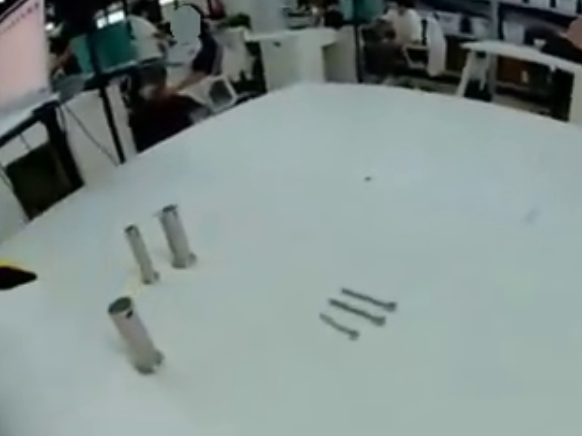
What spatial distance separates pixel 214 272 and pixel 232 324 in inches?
3.18

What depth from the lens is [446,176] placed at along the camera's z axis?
524mm

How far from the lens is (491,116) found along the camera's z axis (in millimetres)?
789

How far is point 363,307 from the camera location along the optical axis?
0.317 meters

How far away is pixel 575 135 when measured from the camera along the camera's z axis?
0.716 meters

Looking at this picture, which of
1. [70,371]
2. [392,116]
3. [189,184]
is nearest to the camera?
[70,371]

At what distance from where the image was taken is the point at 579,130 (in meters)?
0.764

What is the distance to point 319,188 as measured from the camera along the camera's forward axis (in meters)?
0.516

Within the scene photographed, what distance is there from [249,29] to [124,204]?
4119 millimetres

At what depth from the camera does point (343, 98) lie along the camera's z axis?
3.098 feet

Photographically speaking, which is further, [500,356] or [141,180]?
[141,180]

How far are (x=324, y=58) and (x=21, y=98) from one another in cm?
348.9

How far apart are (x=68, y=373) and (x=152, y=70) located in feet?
8.458

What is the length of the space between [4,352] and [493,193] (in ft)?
1.986

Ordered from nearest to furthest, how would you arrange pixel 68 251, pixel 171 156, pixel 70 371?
pixel 70 371 → pixel 68 251 → pixel 171 156

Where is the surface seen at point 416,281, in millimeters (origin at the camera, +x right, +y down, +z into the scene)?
(113, 53, 340)

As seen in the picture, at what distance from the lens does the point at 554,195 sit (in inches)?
18.54

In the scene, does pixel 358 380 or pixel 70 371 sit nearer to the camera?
pixel 358 380

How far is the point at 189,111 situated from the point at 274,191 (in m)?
2.147

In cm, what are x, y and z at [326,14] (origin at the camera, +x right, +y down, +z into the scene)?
(38.1, -221.9, 384.8)

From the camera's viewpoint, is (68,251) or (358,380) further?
(68,251)

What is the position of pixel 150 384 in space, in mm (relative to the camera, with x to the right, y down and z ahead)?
(-107, 122, 267)

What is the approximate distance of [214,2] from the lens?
534.1cm
